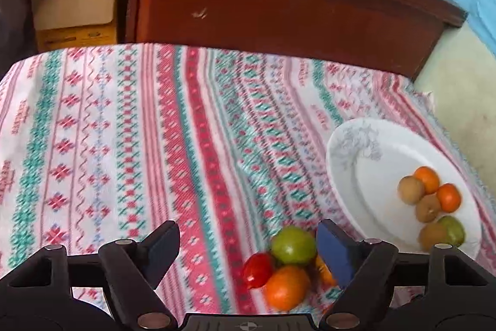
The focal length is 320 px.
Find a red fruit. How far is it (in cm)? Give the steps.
Pixel: (257, 270)
Opposite edges: (241, 270), (272, 270)
Span in the image = 272 - 241 = 31 px
Real span ~ 2.0 cm
Distance = focal length * real span / span in the image = 320 * 2.0 / 31 = 20.6 cm
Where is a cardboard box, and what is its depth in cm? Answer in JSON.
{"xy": [74, 12], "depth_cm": 37.0}
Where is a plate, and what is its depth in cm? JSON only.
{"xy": [369, 155], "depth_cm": 33.4}
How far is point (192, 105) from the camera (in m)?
0.312
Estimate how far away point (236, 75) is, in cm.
36.0
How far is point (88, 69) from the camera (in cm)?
29.3
